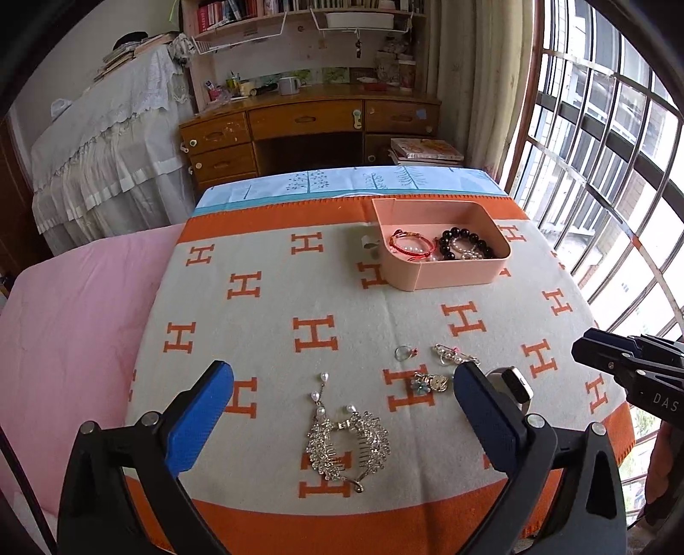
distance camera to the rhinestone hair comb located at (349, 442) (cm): 21.0
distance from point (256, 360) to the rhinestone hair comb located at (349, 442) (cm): 12.8
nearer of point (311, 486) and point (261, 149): point (311, 486)
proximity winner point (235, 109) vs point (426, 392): point (426, 392)
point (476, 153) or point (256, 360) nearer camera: point (256, 360)
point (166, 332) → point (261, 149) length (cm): 108.7
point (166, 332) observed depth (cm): 28.6
